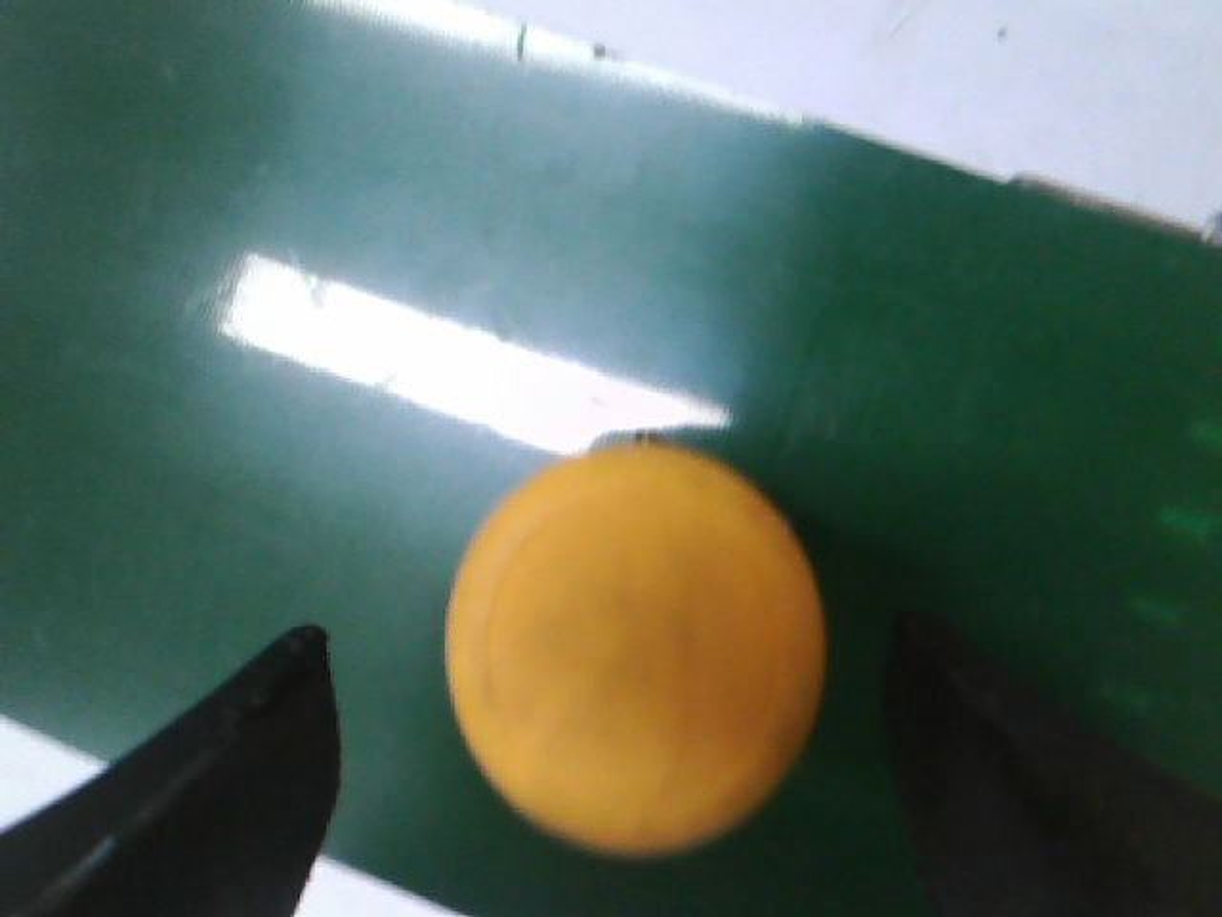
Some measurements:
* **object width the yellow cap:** 4.9 cm
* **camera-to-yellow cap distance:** 11.2 cm
